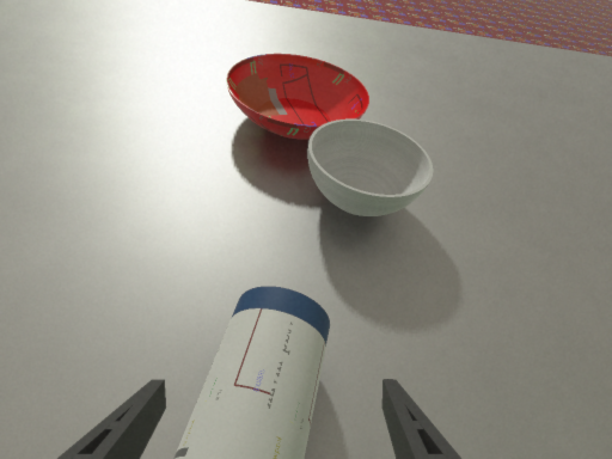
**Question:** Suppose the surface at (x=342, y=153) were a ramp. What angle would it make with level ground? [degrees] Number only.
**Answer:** 54

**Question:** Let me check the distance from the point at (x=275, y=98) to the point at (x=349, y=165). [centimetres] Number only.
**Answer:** 14

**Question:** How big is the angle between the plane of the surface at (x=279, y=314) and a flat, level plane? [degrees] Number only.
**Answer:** 2

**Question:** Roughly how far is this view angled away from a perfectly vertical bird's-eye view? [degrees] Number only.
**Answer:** 44

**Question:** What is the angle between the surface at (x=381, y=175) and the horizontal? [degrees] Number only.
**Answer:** 45

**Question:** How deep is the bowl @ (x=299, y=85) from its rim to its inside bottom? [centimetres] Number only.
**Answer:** 4

